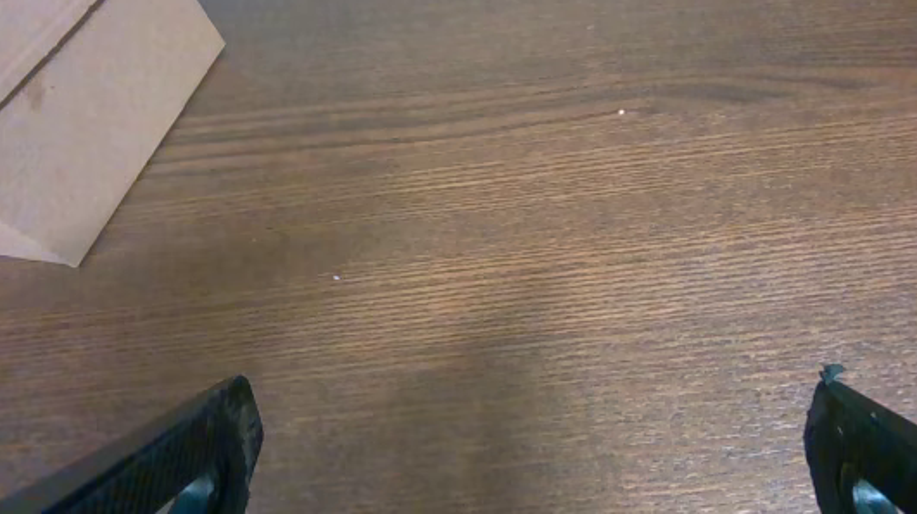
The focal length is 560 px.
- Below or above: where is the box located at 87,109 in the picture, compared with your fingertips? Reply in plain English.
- The box located at 87,109 appears above the fingertips in the picture.
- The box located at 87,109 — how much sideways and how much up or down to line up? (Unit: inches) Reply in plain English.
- About 7.1in left and 0.5in up.
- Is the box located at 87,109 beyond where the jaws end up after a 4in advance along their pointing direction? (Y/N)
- Y
